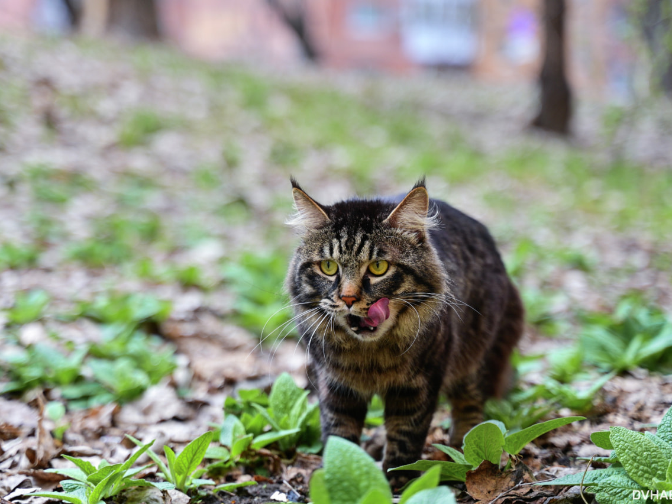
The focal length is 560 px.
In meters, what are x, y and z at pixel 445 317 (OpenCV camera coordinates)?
(0.46, 0.27, 2.36)

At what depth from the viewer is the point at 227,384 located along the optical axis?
3.26 metres

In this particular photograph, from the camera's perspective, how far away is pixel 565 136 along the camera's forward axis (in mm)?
10478

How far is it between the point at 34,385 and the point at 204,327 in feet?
3.90

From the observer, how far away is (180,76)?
365 inches

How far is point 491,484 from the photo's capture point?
2.02 metres

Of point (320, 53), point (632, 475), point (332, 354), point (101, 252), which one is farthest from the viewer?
point (320, 53)

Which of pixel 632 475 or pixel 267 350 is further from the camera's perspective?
pixel 267 350

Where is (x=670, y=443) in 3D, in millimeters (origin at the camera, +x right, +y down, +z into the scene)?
(1096, 627, 1862)

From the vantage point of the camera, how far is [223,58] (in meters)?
12.8

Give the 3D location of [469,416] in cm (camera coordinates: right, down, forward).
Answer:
(63, 78, 267)

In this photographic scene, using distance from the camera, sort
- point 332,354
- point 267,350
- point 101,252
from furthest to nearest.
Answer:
point 101,252 > point 267,350 > point 332,354

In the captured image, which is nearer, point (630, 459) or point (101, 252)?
point (630, 459)

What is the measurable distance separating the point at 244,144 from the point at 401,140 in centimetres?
262

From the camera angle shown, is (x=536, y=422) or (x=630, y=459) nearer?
(x=630, y=459)

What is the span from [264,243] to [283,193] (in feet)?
4.36

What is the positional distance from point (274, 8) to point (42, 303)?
1649 centimetres

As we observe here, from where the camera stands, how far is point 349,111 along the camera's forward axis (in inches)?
380

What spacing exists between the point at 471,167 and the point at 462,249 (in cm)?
534

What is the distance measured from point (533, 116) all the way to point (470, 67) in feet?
49.2

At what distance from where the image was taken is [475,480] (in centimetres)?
203

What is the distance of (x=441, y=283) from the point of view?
226cm

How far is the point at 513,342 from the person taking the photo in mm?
2933
